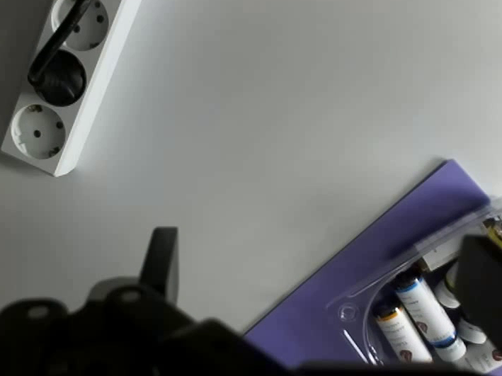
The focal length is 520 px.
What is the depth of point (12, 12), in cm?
39.8
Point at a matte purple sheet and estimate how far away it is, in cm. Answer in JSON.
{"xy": [305, 330], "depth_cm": 43.4}
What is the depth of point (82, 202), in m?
0.426
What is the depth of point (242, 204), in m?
0.417
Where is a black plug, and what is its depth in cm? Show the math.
Pixel: (61, 78)
Edge pixels: (46, 101), (80, 60)
Size in pixels = sqrt((80 - 46)^2 + (101 - 60)^2) = 53 px
Physical size ≈ 3.8 cm
Depth = focal length * physical size / size in pixels = 520 * 3.8 / 53 = 37.3 cm
